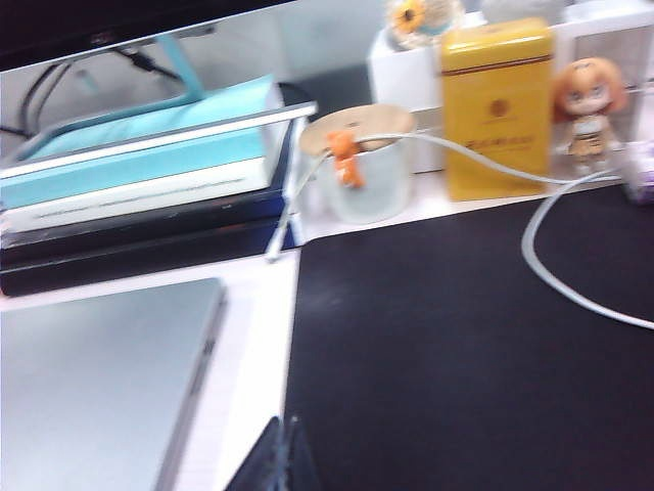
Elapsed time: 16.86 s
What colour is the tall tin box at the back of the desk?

Golden yellow

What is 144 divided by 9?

16

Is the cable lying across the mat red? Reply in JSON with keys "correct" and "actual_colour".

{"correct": false, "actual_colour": "white"}

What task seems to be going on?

The gripper is over a desk, but no clear task can be made out yet.

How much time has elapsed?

16.86 s

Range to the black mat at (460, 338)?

Around 11.3 in

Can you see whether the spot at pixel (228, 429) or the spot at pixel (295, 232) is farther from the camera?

The spot at pixel (295, 232)

